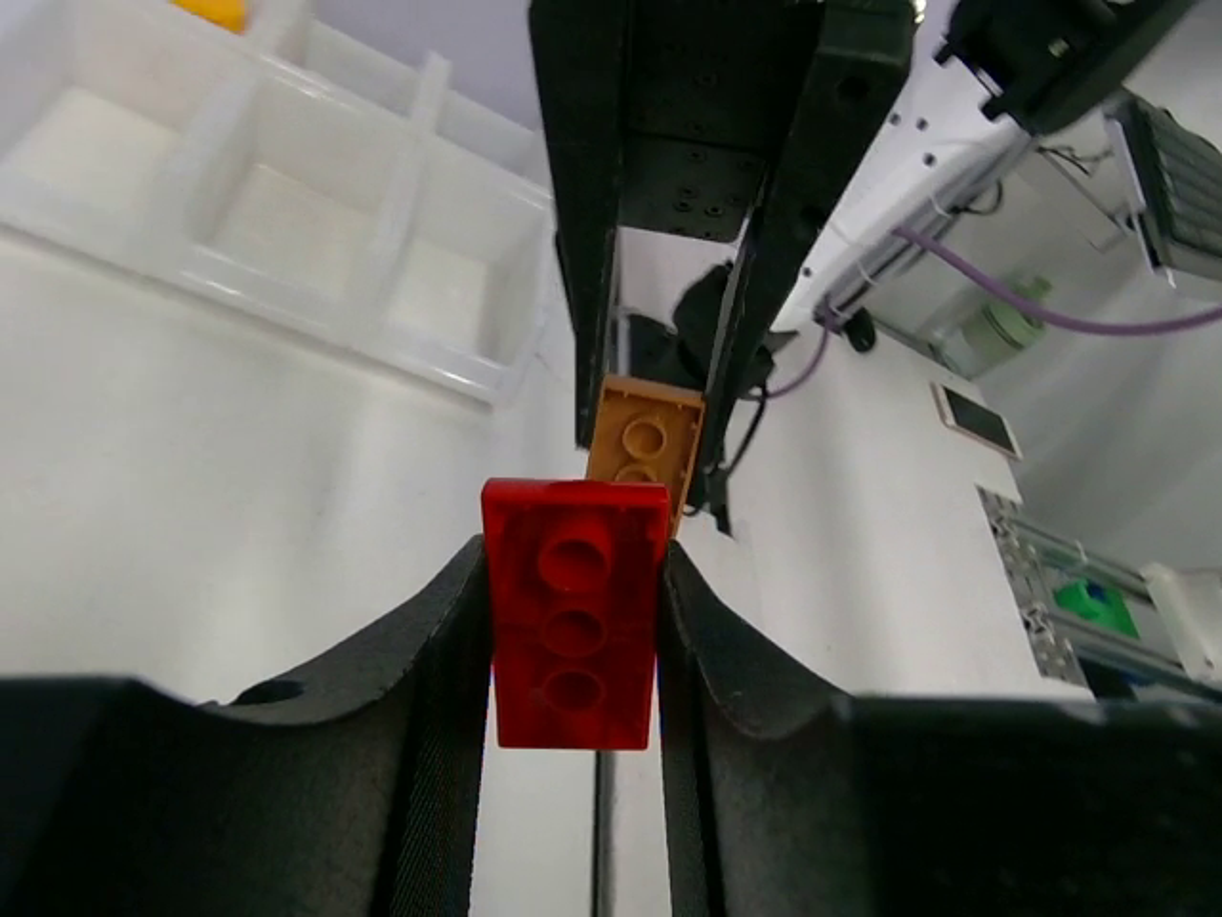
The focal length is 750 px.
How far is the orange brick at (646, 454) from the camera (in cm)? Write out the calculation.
Physical size ~ 3.0 cm
Edges: (593, 444), (694, 464)
Size in pixels = sqrt((694 - 593)**2 + (464 - 444)**2) = 103 px
Depth = focal length * physical size / size in pixels = 750 * 3.0 / 103 = 21.8 cm
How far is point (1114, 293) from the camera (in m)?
1.042
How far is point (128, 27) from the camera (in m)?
0.496
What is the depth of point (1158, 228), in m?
0.595
